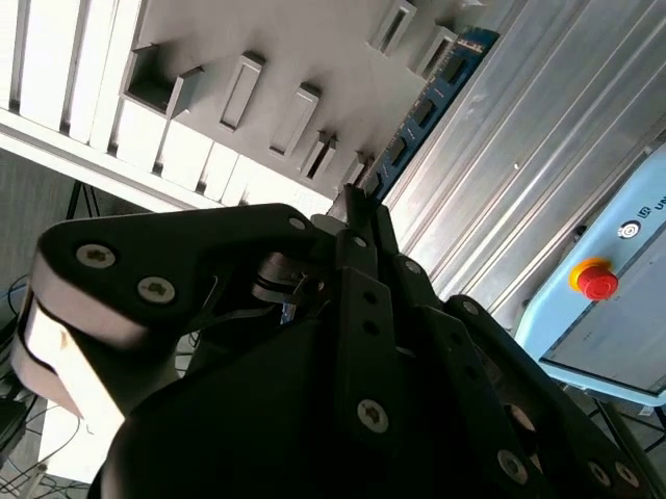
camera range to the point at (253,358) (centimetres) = 7.4
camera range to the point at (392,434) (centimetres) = 6.6
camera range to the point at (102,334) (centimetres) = 7.1
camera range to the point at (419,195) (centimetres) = 36.7
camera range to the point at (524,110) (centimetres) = 32.7
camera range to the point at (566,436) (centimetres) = 8.8
